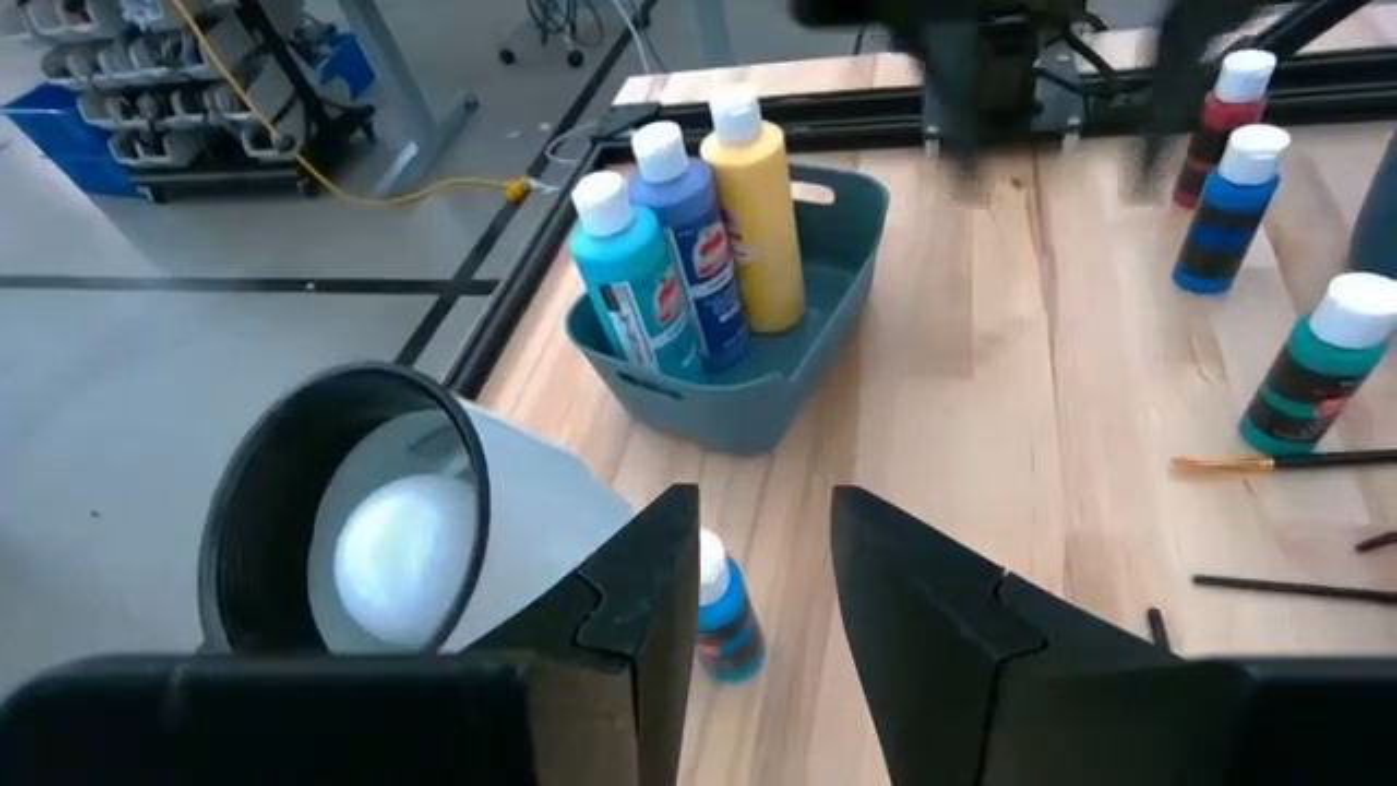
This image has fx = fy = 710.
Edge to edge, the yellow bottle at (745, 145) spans 4.3 cm.
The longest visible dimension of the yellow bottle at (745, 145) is 15.9 cm.
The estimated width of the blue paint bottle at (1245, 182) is 3.5 cm.
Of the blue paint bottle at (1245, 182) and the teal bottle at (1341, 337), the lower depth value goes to the teal bottle.
